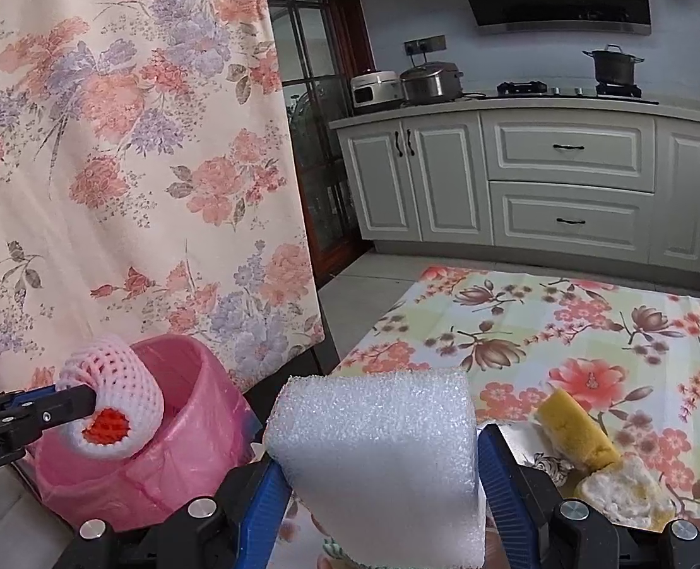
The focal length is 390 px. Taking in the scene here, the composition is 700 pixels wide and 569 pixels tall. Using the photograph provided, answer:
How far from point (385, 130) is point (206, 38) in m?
1.366

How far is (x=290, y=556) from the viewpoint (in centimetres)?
23.1

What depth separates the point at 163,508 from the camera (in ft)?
0.857

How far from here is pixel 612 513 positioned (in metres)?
0.161

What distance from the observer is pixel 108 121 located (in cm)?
43.4

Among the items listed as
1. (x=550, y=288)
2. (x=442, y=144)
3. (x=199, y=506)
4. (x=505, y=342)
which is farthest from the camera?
(x=442, y=144)

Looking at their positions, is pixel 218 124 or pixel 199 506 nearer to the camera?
pixel 199 506

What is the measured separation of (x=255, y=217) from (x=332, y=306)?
47.20 inches

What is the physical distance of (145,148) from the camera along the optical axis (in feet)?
1.627

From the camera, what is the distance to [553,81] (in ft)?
5.302

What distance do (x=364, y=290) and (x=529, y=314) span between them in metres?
1.505

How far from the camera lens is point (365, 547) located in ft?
0.372

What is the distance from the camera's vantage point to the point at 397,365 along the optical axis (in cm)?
39.5

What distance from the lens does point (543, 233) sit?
1.579 metres

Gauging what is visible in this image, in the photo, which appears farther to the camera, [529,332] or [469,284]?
[469,284]

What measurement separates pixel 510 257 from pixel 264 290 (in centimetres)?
138.2

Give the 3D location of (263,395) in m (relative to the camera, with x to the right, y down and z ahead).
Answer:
(-0.170, 0.210, 0.721)

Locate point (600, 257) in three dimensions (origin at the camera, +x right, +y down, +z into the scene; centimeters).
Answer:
(108.5, -15.1, 145.3)

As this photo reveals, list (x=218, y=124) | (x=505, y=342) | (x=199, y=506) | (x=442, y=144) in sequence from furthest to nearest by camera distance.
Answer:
(x=442, y=144) → (x=218, y=124) → (x=505, y=342) → (x=199, y=506)

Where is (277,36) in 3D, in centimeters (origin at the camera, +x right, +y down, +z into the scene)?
(-42.3, -136.9, 180.5)

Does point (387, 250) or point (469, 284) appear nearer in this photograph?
point (469, 284)

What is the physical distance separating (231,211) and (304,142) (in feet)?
5.404

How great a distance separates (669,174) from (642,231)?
0.284 metres
